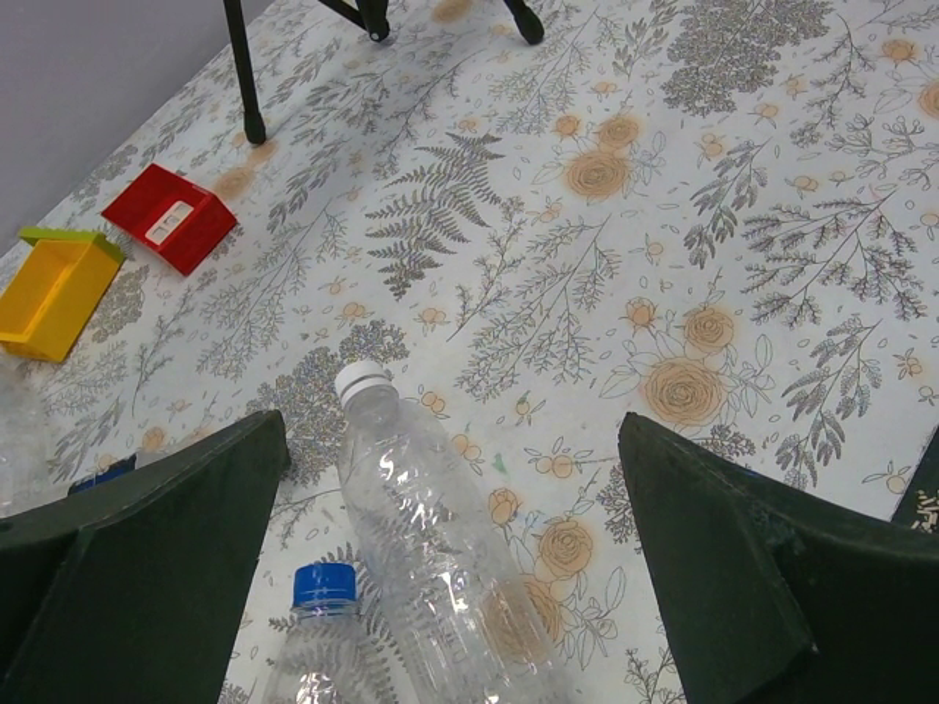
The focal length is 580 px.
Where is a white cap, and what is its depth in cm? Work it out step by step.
Position in the image: (363, 382)
Opposite edges: (336, 390), (383, 370)
Apparent span = √((383 - 336)² + (390 - 370)²) = 51 px
True span ≈ 2.8 cm
Depth = focal length · true span / apparent span = 580 · 2.8 / 51 = 31.8 cm
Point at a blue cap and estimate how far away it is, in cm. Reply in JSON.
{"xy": [324, 585], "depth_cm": 27.1}
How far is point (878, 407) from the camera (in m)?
0.28
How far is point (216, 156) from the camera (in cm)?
53.1
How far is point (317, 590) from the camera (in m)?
0.27
